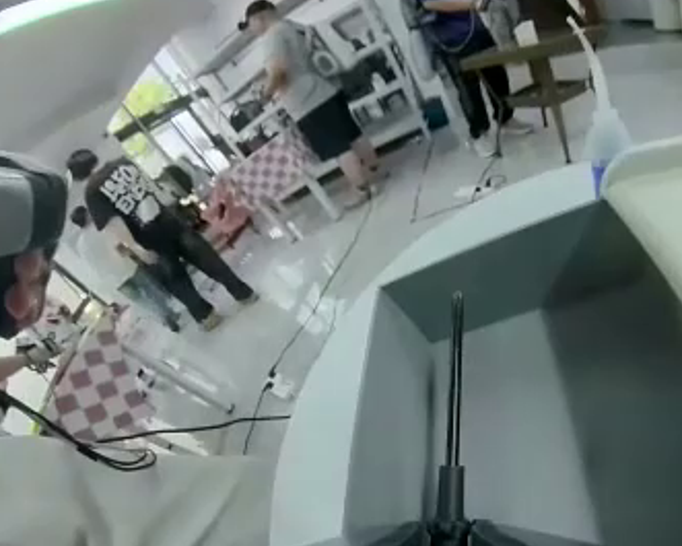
At what distance from the camera does the surface at x=343, y=128 appear? (Unit: m) Digits only.
=> 2.09
Need the farther of the surface at x=227, y=439 and the surface at x=520, y=202 from the camera.
=> surface at x=227, y=439
Tell which is farther away: the surface at x=328, y=312 or the surface at x=361, y=192.
=> surface at x=361, y=192
